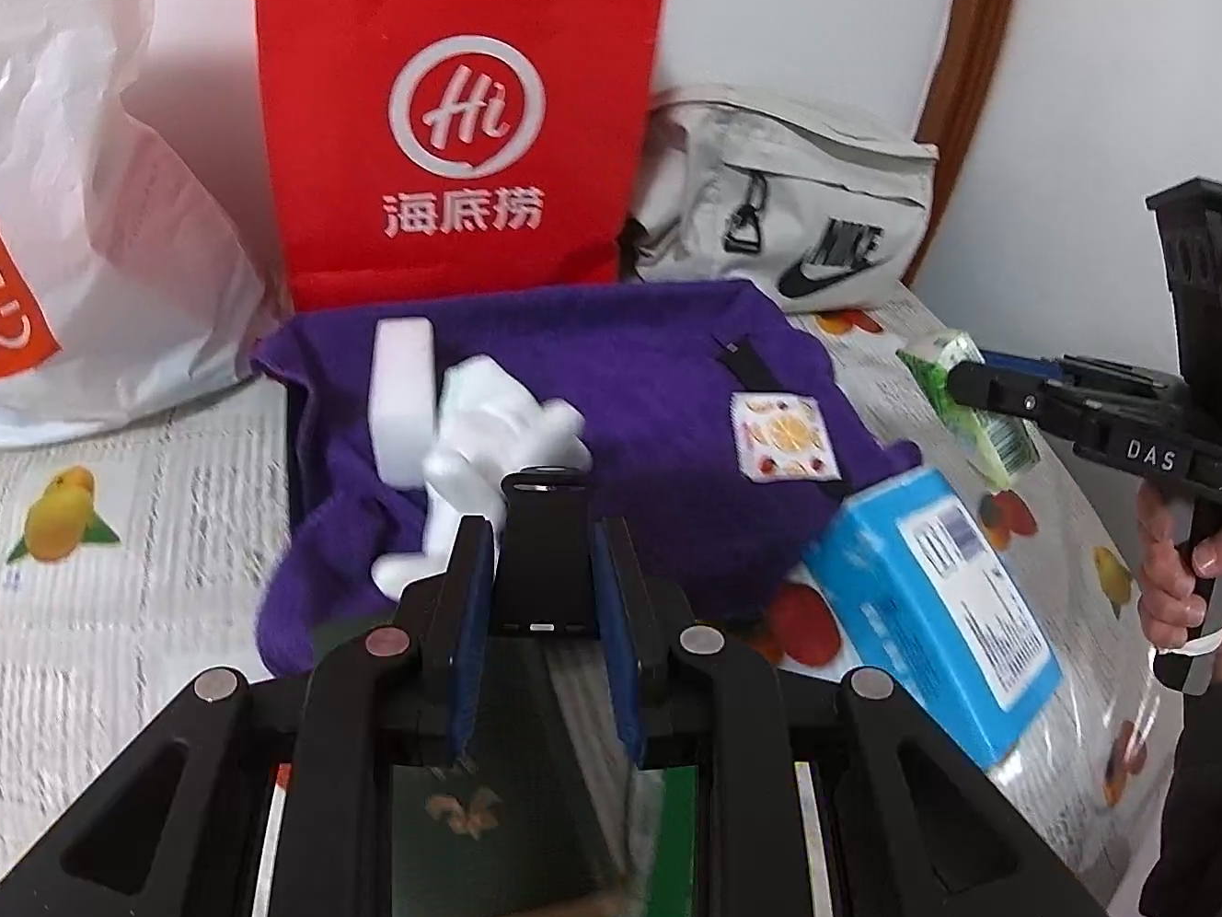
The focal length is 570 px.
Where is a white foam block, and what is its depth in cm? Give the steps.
Pixel: (403, 367)
Opposite edges: (368, 403), (435, 403)
Apparent size = 435 - 368 = 67 px
Actual size ≈ 3.2 cm
Depth = focal length × actual size / apparent size = 570 × 3.2 / 67 = 27.2 cm
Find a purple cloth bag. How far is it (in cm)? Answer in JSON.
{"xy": [633, 354], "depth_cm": 38.7}
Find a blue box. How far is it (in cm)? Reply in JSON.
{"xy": [929, 609], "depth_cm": 20.1}
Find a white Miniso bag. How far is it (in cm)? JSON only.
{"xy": [66, 284], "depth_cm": 18.6}
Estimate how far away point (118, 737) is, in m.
0.162
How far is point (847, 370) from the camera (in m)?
0.421
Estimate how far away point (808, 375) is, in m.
0.353
